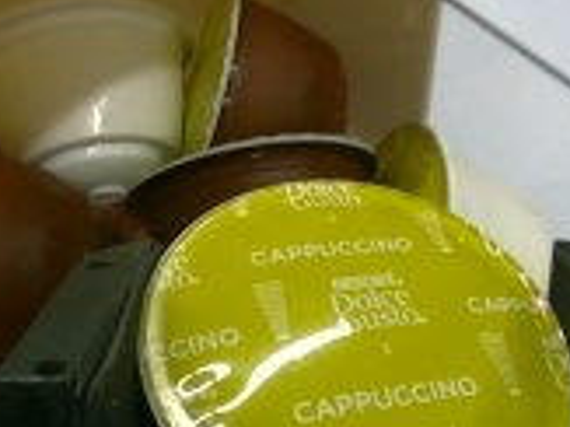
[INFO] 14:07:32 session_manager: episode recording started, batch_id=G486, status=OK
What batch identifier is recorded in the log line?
The recorded batch identifier is G486.
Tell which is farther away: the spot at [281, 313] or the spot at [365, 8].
the spot at [365, 8]
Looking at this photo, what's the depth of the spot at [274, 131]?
0.151 meters
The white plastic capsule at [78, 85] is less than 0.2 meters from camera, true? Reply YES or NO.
YES
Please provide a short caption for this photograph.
Coffee capsules in a pile
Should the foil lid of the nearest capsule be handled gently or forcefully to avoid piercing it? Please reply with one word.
Gently
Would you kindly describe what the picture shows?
The picture shows a close view of a shiny green foil lid with pale lettering, with brown and white capsules behind it and dark gripper parts at the edges.
